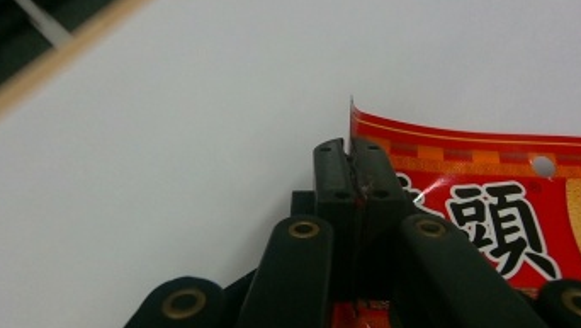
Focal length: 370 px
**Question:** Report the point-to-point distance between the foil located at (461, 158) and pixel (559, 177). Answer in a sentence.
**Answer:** I get 0.036 metres.

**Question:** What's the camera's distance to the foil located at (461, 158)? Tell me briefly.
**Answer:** 0.146 metres from the camera.

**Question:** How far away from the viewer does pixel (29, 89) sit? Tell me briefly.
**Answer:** Somewhere near 0.252 metres.

